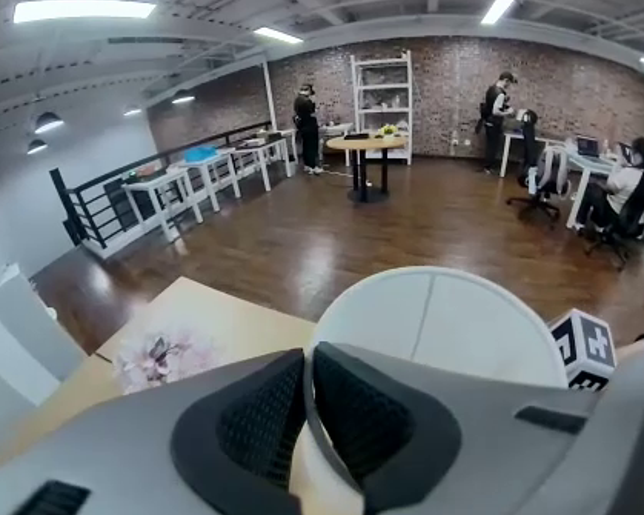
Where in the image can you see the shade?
[454, 325]

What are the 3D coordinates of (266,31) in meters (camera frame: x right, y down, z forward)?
(-0.712, -3.077, 2.232)

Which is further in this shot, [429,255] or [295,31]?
[295,31]

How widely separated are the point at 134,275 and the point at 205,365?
239.9 cm

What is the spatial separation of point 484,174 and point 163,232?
4.95 m

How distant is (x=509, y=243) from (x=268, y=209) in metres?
2.71

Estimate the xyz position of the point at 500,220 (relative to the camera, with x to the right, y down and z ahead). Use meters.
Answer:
(1.948, -0.350, 2.185)

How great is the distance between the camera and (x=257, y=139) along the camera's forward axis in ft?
10.37

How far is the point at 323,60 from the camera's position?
3.52 metres

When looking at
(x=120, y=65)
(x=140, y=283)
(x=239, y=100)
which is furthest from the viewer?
(x=239, y=100)

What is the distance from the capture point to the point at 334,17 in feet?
8.15

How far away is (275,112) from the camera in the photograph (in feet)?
14.27

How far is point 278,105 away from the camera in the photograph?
424.4cm

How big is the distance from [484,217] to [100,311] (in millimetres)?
3970

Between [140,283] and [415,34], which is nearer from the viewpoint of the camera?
[140,283]

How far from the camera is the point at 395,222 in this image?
2372mm

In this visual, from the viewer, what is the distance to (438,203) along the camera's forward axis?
8.565 feet

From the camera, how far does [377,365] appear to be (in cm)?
8.7
